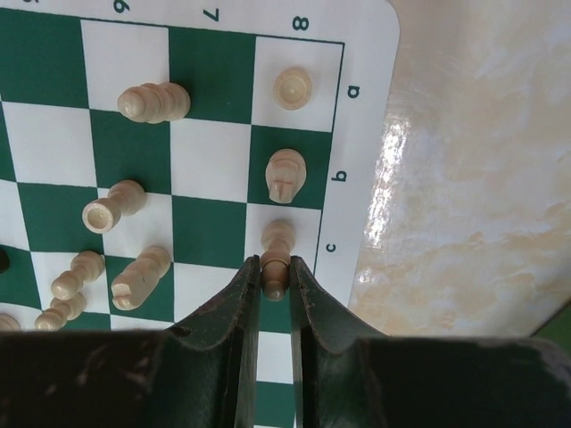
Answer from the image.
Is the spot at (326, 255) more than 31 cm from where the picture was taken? No.
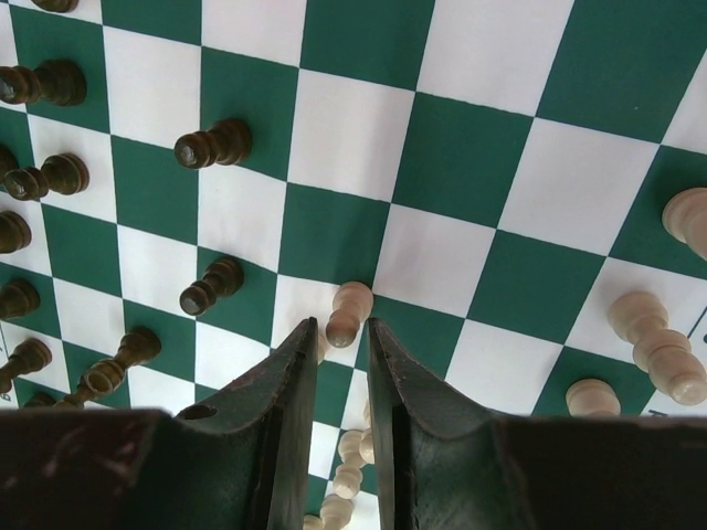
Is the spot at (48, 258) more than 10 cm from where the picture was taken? Yes.
